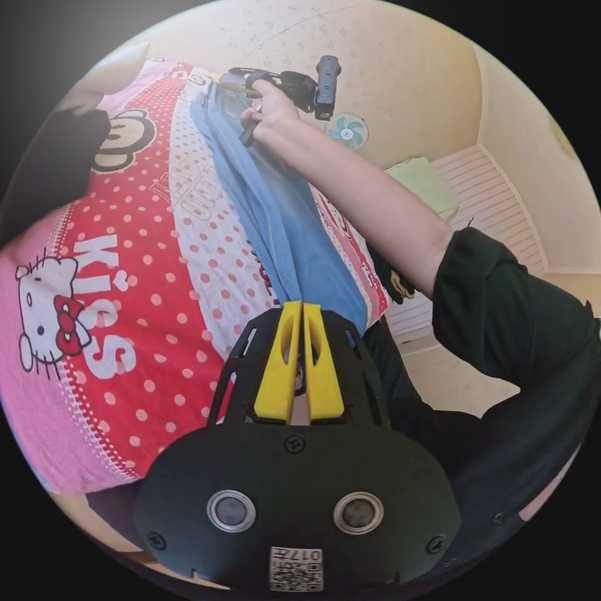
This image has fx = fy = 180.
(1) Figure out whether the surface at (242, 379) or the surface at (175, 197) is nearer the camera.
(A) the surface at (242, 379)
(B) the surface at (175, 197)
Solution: (A) the surface at (242, 379)
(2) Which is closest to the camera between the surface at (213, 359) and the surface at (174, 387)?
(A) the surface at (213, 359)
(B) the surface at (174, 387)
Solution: (B) the surface at (174, 387)
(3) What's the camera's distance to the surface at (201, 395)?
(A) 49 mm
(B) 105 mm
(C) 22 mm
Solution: (B) 105 mm
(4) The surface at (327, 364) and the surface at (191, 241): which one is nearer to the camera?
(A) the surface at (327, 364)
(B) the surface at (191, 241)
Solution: (A) the surface at (327, 364)
